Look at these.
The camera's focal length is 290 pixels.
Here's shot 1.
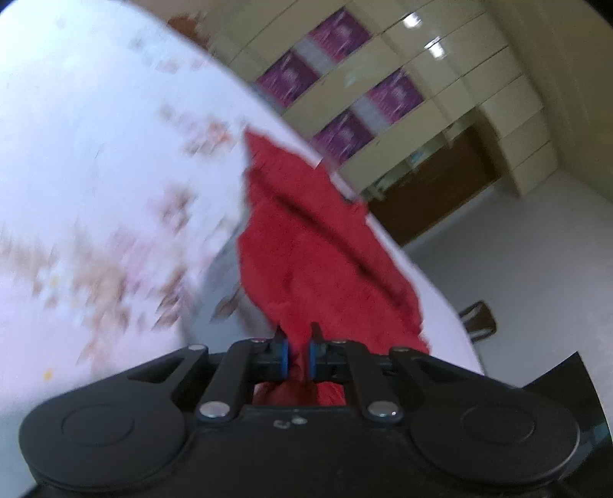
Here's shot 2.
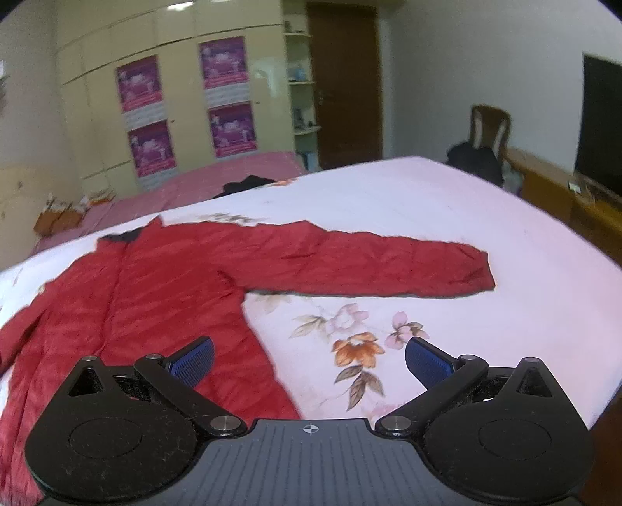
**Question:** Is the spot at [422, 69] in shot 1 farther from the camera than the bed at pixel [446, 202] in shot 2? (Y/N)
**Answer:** Y.

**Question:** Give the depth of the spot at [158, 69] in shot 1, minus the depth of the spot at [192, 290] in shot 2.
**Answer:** -0.13 metres.

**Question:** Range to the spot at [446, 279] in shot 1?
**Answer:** 2.88 metres.

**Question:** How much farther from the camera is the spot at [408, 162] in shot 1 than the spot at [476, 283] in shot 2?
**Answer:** 2.45 metres.

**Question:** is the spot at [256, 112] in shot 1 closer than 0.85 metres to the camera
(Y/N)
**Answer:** Y.

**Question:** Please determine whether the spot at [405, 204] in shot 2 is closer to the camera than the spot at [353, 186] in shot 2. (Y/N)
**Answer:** Y.

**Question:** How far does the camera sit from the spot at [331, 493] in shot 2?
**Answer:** 0.04 metres.

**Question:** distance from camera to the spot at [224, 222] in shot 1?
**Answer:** 0.25 metres.

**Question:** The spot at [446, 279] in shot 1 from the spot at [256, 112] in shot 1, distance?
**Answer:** 2.91 metres.

